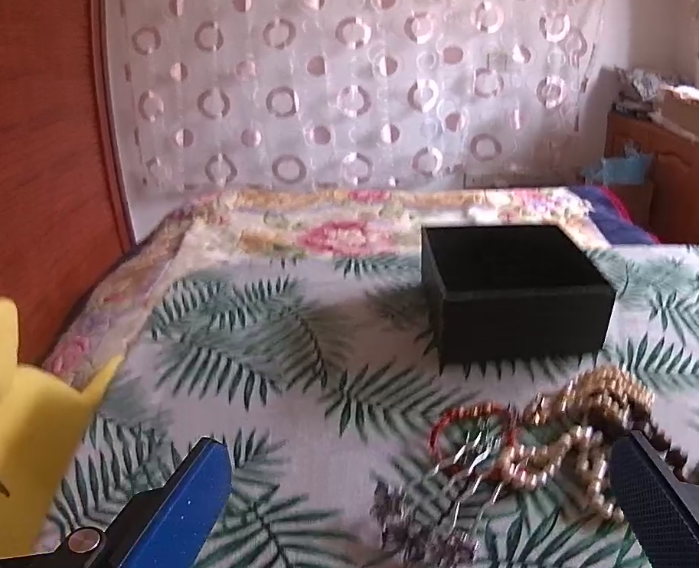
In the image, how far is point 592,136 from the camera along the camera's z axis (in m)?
2.090

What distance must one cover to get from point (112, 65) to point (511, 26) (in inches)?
74.49

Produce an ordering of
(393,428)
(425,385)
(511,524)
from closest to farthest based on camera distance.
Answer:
(511,524)
(393,428)
(425,385)

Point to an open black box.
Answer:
(518,288)

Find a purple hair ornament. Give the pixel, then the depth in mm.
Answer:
[422, 525], 217 mm

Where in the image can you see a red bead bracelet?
(472, 429)

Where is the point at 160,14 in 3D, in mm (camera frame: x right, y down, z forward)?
(-926, -1248, 1814)

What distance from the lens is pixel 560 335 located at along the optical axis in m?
0.311

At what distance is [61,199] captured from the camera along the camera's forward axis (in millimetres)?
978

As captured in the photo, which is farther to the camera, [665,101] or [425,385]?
[665,101]

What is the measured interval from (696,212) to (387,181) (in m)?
1.410

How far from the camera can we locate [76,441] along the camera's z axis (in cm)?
50.0

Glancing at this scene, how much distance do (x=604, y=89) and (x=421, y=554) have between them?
244.1 cm

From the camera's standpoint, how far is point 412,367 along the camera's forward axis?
33.1 centimetres

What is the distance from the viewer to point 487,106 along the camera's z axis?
205.3cm

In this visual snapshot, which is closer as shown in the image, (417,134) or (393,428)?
(393,428)

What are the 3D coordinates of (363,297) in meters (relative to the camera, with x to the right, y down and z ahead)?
(0.012, 0.012, 0.423)

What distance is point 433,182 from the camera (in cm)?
224.3

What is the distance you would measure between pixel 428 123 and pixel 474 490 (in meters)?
2.094

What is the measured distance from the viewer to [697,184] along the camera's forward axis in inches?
56.88
